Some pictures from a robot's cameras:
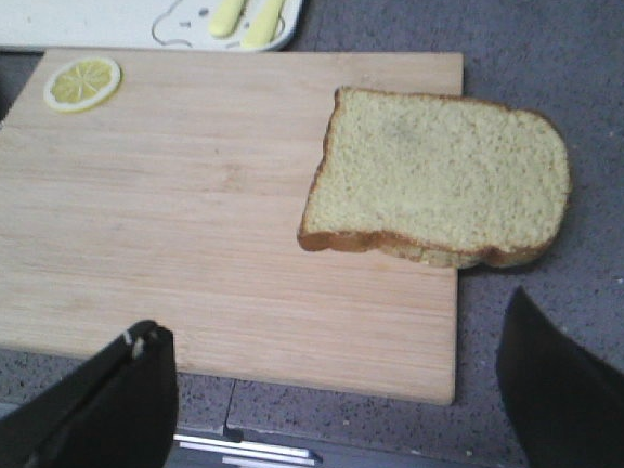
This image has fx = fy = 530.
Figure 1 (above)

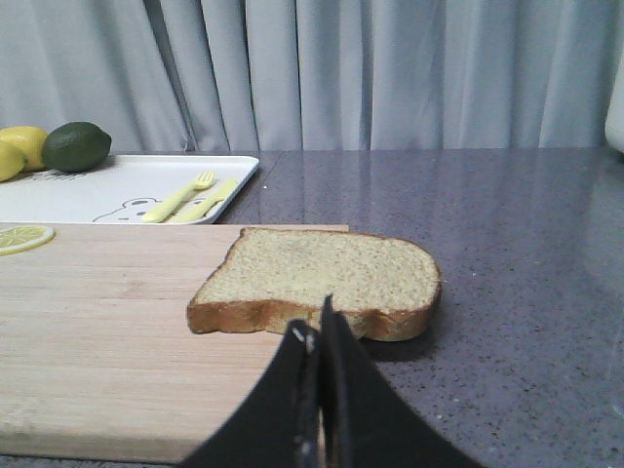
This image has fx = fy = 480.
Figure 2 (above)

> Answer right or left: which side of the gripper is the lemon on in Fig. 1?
left
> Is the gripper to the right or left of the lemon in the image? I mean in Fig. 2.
right
